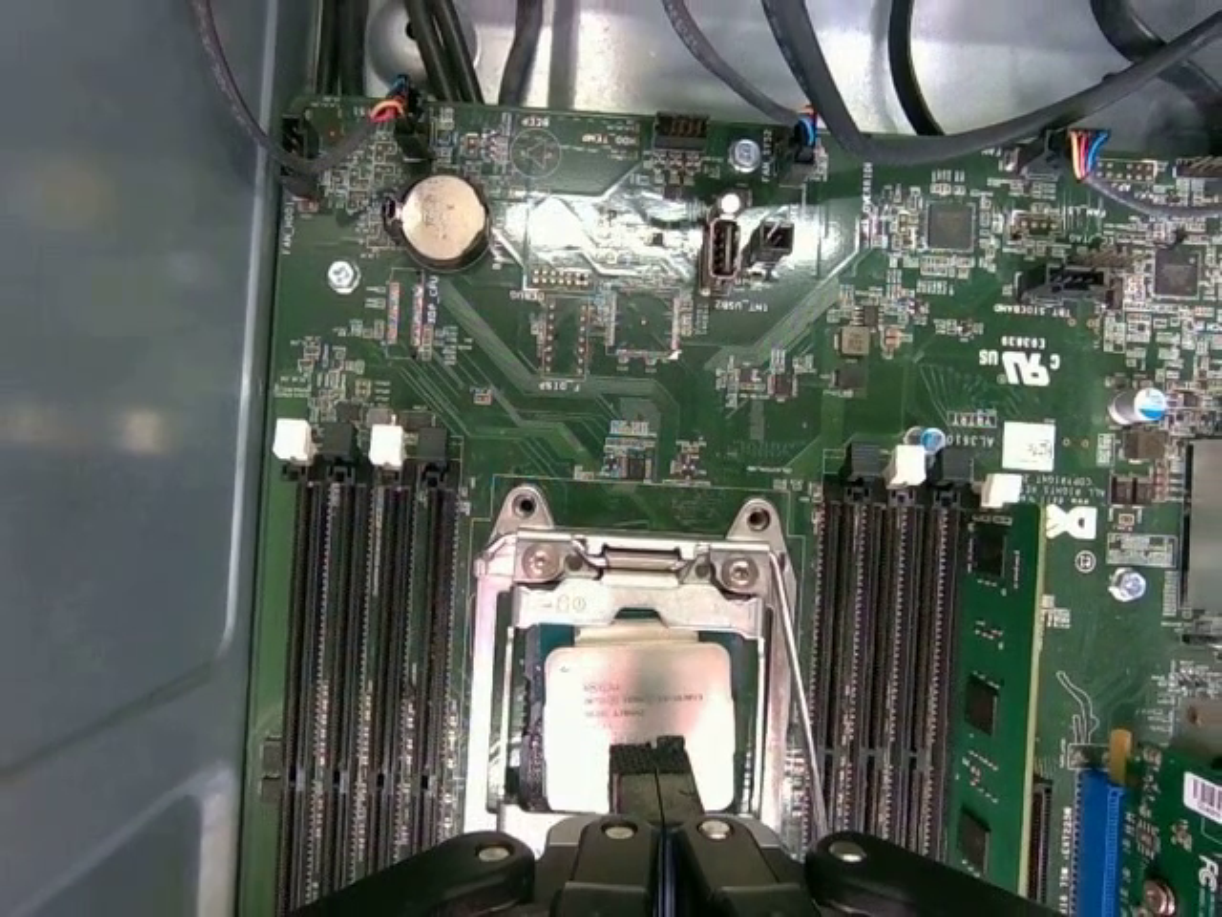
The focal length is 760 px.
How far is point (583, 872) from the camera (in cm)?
9.5
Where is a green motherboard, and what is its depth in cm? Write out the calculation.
Location: (707, 316)
Edges: (262, 510), (1184, 510)
Size in the image = 1184 - 262 = 922 px
Actual size ≈ 22.4 cm
Depth = focal length · actual size / size in the image = 760 · 22.4 / 922 = 18.5 cm
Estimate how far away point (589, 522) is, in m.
0.181
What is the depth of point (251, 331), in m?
0.174
